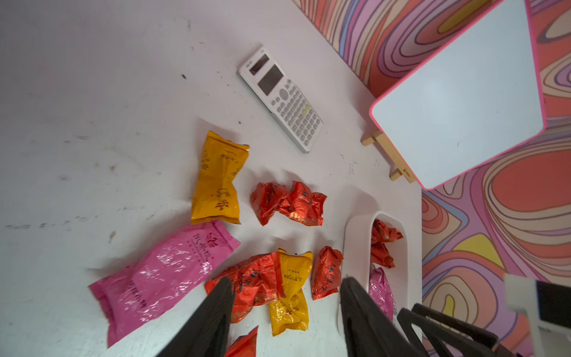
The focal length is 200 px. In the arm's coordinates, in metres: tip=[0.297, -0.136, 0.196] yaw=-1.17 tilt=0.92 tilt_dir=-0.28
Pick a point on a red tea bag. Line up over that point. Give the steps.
Red tea bag: at (326, 275)
Where the gripper would land: (194, 251)
Gap right in the picture ≈ 0.206 m
Gap up in the picture ≈ -0.056 m
Picture right, in the arm's axes = (cos(yaw), sin(yaw)) = (cos(-1.17), sin(-1.17)) = (0.390, -0.921)
Picture up, in the arm's axes = (-sin(yaw), cos(yaw)) = (0.921, 0.390)
Move = gap right * picture right + gap up * picture up = 0.206 * (0.390, -0.921) + (-0.056) * (0.921, 0.390) = (0.029, -0.212) m
Target = tip + move = (0.297, -0.136) + (0.029, -0.212) = (0.326, -0.348) m
Length of the move = sqrt(0.029^2 + (-0.212)^2) = 0.214 m
Lined up already (within 0.02 m)? 0.214 >= 0.02, so no
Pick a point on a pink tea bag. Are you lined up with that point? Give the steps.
Pink tea bag: at (135, 294)
Where the gripper would land: (194, 251)
Gap right in the picture ≈ -0.047 m
Gap up in the picture ≈ -0.031 m
Picture right, in the arm's axes = (cos(yaw), sin(yaw)) = (cos(-1.17), sin(-1.17)) = (0.390, -0.921)
Picture up, in the arm's axes = (-sin(yaw), cos(yaw)) = (0.921, 0.390)
Move = gap right * picture right + gap up * picture up = -0.047 * (0.390, -0.921) + (-0.031) * (0.921, 0.390) = (-0.047, 0.031) m
Target = tip + move = (0.297, -0.136) + (-0.047, 0.031) = (0.250, -0.105) m
Length of the move = sqrt((-0.047)^2 + 0.031^2) = 0.056 m
Lined up (within 0.02 m)? 0.056 >= 0.02, so no
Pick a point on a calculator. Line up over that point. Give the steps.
Calculator: at (264, 76)
Where the gripper would land: (194, 251)
Gap right in the picture ≈ 0.090 m
Gap up in the picture ≈ 0.242 m
Picture right, in the arm's axes = (cos(yaw), sin(yaw)) = (cos(-1.17), sin(-1.17)) = (0.390, -0.921)
Picture up, in the arm's axes = (-sin(yaw), cos(yaw)) = (0.921, 0.390)
Move = gap right * picture right + gap up * picture up = 0.090 * (0.390, -0.921) + 0.242 * (0.921, 0.390) = (0.258, 0.011) m
Target = tip + move = (0.297, -0.136) + (0.258, 0.011) = (0.555, -0.125) m
Length of the move = sqrt(0.258^2 + 0.011^2) = 0.258 m
Lined up already (within 0.02 m)? 0.258 >= 0.02, so no
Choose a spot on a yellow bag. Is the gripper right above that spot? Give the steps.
Yellow bag: at (224, 155)
Where the gripper would land: (194, 251)
Gap right in the picture ≈ 0.020 m
Gap up in the picture ≈ 0.098 m
Picture right, in the arm's axes = (cos(yaw), sin(yaw)) = (cos(-1.17), sin(-1.17)) = (0.390, -0.921)
Picture up, in the arm's axes = (-sin(yaw), cos(yaw)) = (0.921, 0.390)
Move = gap right * picture right + gap up * picture up = 0.020 * (0.390, -0.921) + 0.098 * (0.921, 0.390) = (0.098, 0.020) m
Target = tip + move = (0.297, -0.136) + (0.098, 0.020) = (0.395, -0.116) m
Length of the move = sqrt(0.098^2 + 0.020^2) = 0.100 m
Lined up (within 0.02 m)? 0.100 >= 0.02, so no
